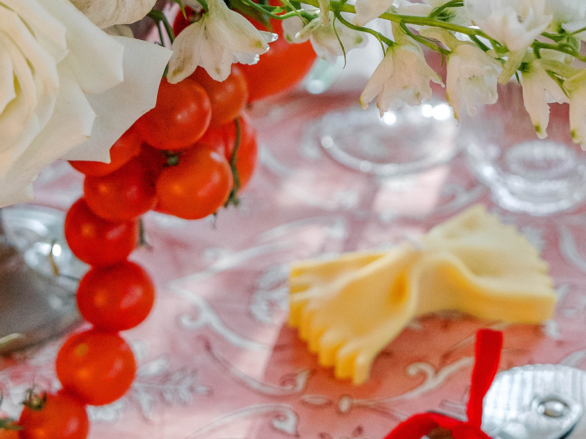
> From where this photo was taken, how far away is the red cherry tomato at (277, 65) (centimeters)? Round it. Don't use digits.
Sixty-nine centimetres
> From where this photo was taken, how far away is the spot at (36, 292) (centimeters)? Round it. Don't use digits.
Seventy-two centimetres
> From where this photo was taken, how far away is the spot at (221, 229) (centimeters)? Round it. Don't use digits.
Eighty-two centimetres
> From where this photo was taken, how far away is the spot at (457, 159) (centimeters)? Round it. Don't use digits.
Eighty-nine centimetres
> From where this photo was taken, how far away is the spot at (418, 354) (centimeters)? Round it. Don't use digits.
Seventy-two centimetres
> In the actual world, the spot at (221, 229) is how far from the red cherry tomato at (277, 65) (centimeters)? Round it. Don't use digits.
Sixteen centimetres
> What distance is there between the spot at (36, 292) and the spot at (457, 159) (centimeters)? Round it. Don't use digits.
Twenty-eight centimetres
